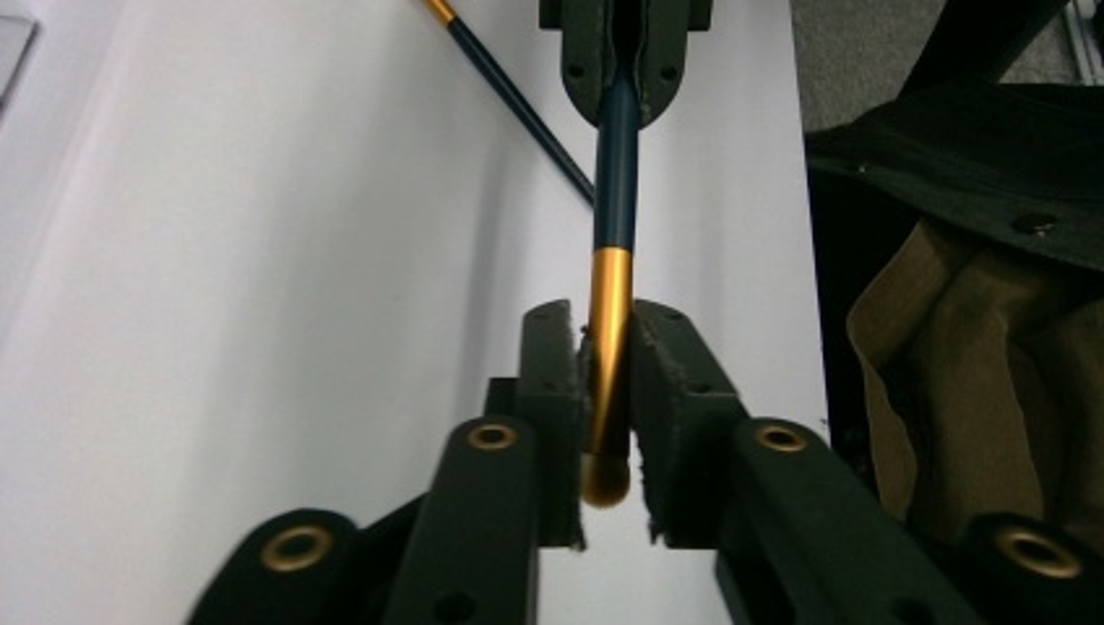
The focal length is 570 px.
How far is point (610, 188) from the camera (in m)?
0.097
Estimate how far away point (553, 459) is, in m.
0.078
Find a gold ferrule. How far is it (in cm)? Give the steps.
Position in the image: (610, 269)
Edges: (605, 453), (612, 248)
Size in the image = √((612 − 605)² + (453 − 248)²) = 205 px
Physical size ≈ 3.5 cm
Depth = focal length × physical size ÷ size in the image = 570 × 3.5 ÷ 205 = 9.7 cm
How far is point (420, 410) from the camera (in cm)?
19.5
